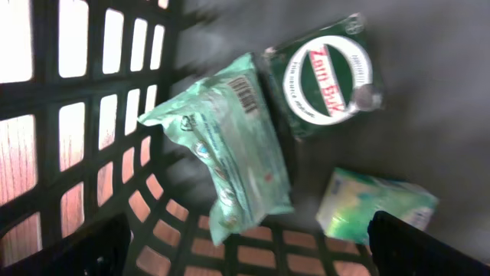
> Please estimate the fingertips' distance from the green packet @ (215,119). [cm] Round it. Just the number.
7
